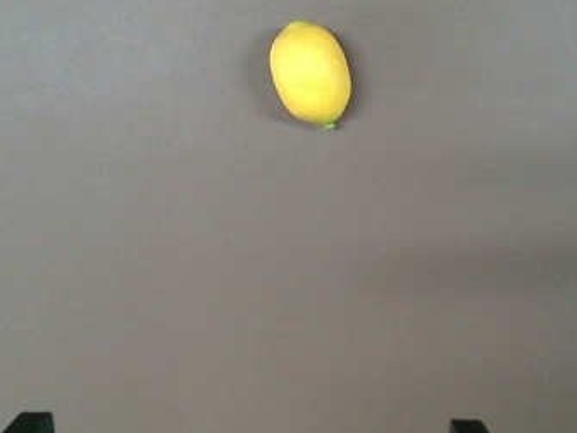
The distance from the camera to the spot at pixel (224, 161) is 609 mm.
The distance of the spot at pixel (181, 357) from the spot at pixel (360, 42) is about 339 mm.
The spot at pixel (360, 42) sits 584 mm from the camera.
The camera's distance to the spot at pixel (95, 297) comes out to 638 mm.
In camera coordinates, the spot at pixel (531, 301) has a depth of 624 mm.
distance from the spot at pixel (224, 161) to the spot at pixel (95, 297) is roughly 181 mm
